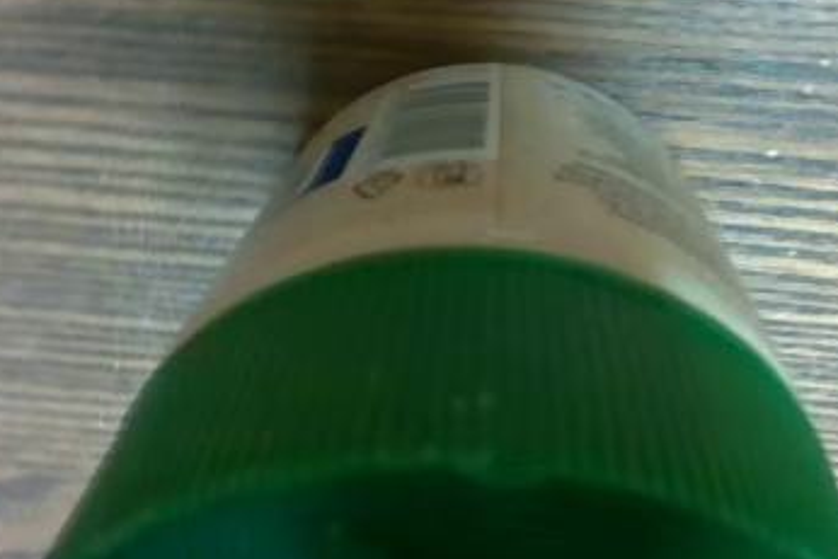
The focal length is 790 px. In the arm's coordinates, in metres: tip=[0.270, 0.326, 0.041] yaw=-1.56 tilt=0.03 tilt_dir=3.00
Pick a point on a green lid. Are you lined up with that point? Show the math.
Green lid: at (463, 429)
Where the gripper would land: (482, 324)
Offset right in the image ≈ -0.001 m
Offset up in the image ≈ 0.039 m, after correcting for the viewing angle (in raw pixels, the point is below the landing spot)
Image right, in the arm's axes = (cos(yaw), sin(yaw)) = (cos(-1.56), sin(-1.56)) = (0.011, -1.000)
Image up, in the arm's axes = (-sin(yaw), cos(yaw)) = (1.000, 0.011)
Move = offset right × image right + offset up × image up = -0.001 × (0.011, -1.000) + 0.039 × (1.000, 0.011) = (0.039, 0.001) m
Target = tip + move = (0.270, 0.326) + (0.039, 0.001) = (0.309, 0.327) m
Distance to move = √(0.039² + 0.001²) = 0.039 m
Lined up (within 0.02 m)? 0.039 ≥ 0.02, so no
